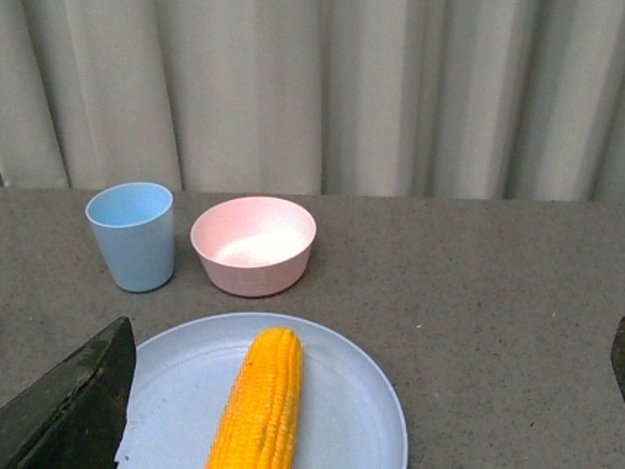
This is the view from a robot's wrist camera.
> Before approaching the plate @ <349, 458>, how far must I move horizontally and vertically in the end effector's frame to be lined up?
1.6 centimetres right and 27.0 centimetres down.
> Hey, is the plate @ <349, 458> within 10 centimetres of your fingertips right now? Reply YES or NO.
NO.
